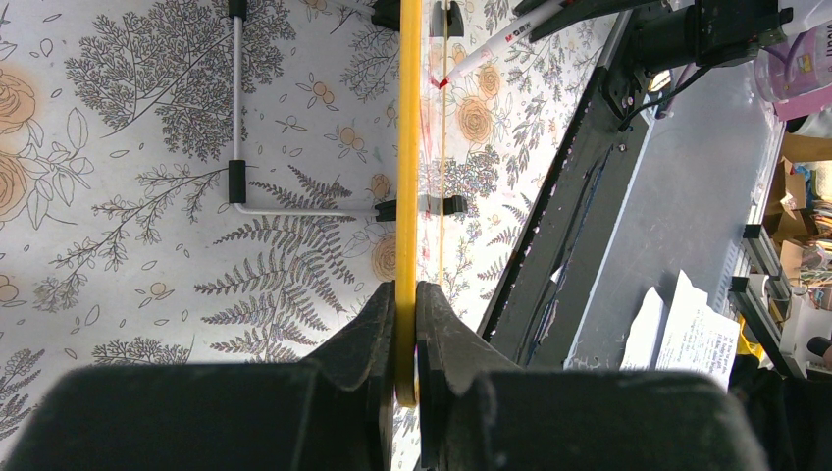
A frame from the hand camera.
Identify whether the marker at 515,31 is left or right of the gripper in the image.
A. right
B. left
A
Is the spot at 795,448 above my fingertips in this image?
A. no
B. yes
A
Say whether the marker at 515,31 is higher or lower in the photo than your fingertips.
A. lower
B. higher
B
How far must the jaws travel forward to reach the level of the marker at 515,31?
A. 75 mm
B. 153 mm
B
